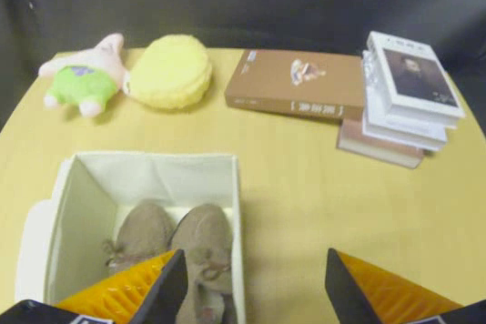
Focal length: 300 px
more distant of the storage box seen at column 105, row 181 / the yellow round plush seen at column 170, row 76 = yellow round plush
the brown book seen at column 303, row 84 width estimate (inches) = 10.4
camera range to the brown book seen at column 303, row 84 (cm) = 56.3
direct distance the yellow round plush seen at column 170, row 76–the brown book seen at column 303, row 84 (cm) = 25.2
